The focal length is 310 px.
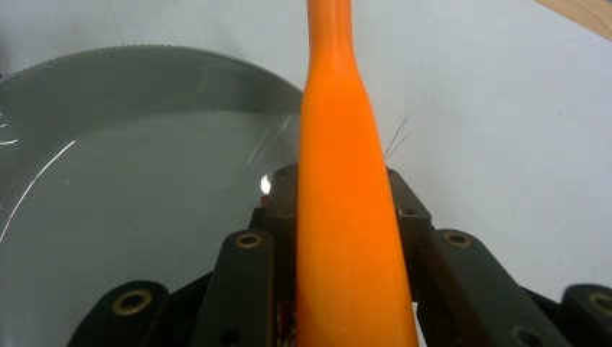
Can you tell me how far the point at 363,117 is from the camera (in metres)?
0.093

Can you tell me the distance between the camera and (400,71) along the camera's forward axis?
20.3cm

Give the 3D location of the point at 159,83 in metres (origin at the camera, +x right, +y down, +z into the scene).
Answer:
(-0.080, -0.049, 0.170)

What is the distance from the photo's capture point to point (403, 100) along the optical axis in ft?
0.621

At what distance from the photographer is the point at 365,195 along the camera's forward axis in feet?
0.254

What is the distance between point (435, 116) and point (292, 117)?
8.3cm

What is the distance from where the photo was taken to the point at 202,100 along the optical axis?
181 millimetres

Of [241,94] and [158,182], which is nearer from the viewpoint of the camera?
[158,182]

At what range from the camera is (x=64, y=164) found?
165mm

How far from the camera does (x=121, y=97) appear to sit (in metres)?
0.169

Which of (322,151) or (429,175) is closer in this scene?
(322,151)

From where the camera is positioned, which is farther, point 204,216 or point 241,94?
point 241,94

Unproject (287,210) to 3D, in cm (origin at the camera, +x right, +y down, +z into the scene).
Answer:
(-0.5, 1.0, 8.1)

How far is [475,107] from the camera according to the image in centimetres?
18.6

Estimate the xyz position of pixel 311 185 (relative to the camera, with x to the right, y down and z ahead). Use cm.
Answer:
(0.1, 0.3, 8.1)

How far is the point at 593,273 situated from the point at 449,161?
7.6 cm

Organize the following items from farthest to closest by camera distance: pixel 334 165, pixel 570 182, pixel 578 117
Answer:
1. pixel 578 117
2. pixel 570 182
3. pixel 334 165

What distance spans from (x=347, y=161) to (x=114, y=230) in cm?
12.1

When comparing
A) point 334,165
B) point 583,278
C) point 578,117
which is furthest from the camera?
point 578,117

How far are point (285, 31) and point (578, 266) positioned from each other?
216mm

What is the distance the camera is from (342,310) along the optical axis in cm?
6.2

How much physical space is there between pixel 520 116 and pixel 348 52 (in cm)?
13.2
